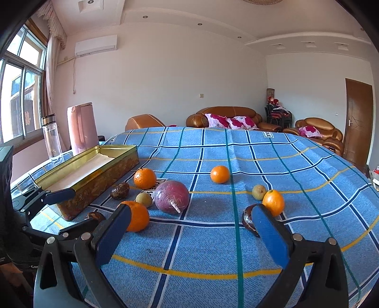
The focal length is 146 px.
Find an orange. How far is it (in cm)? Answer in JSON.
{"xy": [273, 202], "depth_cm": 17.8}
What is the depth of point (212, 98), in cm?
299.0
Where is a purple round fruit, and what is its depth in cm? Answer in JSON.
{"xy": [171, 196], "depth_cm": 19.3}
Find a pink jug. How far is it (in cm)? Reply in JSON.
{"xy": [81, 126], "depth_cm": 43.6}
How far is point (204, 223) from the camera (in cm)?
19.2
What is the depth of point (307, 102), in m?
2.697
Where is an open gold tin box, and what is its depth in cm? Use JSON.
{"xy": [94, 163], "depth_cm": 40.7}
